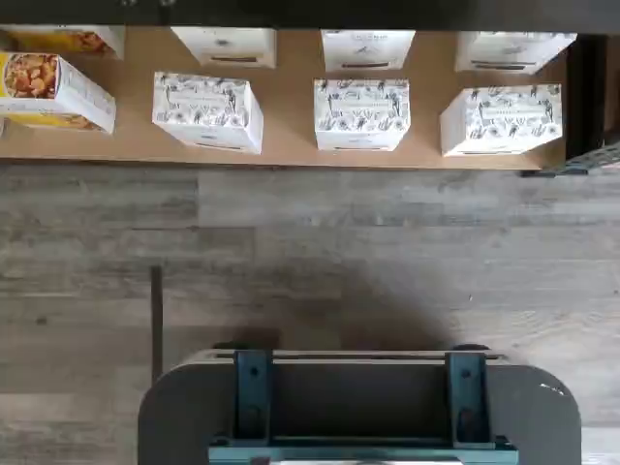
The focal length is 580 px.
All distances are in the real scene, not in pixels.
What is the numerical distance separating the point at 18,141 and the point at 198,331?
1.375 feet

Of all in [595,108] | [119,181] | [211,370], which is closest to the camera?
[211,370]

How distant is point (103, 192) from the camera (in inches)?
39.53

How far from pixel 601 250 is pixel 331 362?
56.1cm

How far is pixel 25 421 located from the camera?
1023 millimetres

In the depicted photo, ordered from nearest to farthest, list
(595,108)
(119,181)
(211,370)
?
(211,370) < (595,108) < (119,181)

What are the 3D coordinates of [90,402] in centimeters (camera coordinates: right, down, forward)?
(-39.4, 27.5, 101.7)

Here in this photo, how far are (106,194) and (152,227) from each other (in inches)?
3.83

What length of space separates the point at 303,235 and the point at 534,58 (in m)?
0.446

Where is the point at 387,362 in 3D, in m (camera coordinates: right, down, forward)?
(0.079, 0.138, 0.673)

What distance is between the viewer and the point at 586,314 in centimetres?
98.2

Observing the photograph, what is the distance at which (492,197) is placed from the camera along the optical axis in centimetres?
98.0

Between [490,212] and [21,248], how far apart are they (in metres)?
0.801

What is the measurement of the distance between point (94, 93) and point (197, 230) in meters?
0.272

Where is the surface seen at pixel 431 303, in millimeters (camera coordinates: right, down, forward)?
(192, 103, 989)

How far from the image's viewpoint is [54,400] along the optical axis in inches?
40.15

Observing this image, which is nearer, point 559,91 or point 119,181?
point 559,91

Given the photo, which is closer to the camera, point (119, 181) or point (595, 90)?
point (595, 90)

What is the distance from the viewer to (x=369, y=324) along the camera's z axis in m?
0.995

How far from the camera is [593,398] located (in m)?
0.986

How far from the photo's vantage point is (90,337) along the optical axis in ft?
3.321

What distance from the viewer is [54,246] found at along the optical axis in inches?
39.70

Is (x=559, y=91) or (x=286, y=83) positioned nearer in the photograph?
(x=559, y=91)
